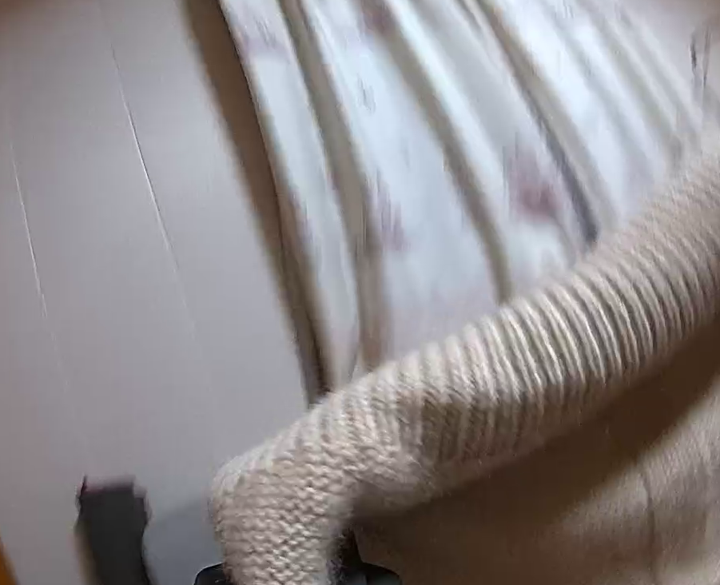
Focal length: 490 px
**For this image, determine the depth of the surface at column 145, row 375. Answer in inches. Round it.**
49 inches

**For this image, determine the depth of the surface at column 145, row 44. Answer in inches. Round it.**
55 inches

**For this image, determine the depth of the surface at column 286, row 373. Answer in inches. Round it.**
51 inches

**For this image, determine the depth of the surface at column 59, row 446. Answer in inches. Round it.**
45 inches

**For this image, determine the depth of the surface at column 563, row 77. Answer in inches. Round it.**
56 inches

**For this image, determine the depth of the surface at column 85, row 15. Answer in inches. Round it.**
54 inches

